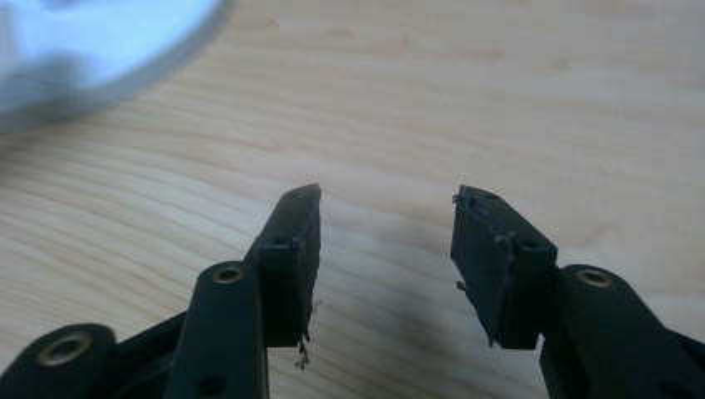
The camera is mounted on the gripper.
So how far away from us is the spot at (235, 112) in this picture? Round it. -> 18 cm
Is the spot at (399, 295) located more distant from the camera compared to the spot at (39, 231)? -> no
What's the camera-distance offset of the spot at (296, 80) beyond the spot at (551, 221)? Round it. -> 5 cm
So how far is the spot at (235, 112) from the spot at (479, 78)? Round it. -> 12 cm
